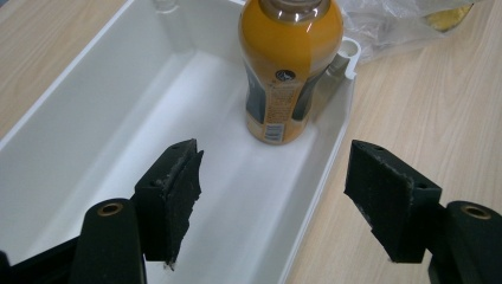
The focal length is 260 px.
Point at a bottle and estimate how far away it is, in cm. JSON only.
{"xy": [290, 65], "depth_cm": 13.8}
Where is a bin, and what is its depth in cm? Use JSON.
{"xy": [88, 124], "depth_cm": 22.4}
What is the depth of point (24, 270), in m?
0.056
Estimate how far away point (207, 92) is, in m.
0.273
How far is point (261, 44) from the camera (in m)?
0.135
